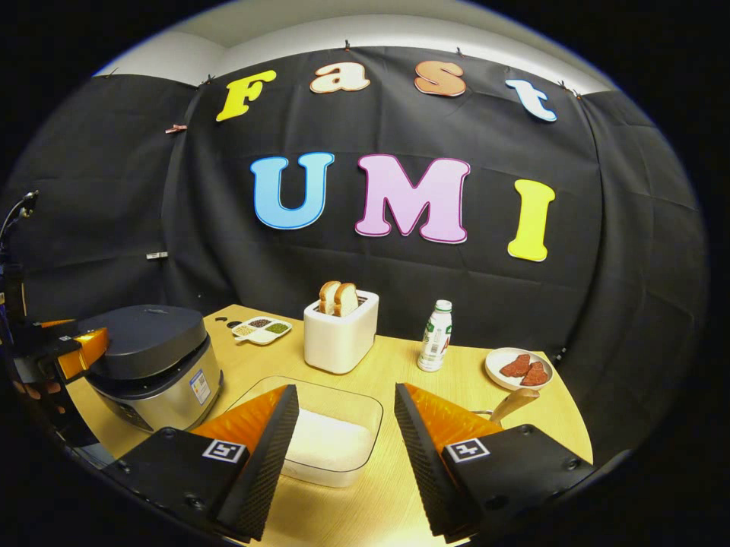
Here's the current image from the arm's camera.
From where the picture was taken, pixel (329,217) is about 78 cm away.
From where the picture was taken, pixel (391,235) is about 75 cm away.
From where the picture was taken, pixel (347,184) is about 75 cm away.
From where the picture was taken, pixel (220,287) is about 85 cm away.
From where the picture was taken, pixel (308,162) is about 75 cm away.
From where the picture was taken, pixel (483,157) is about 65 cm away.
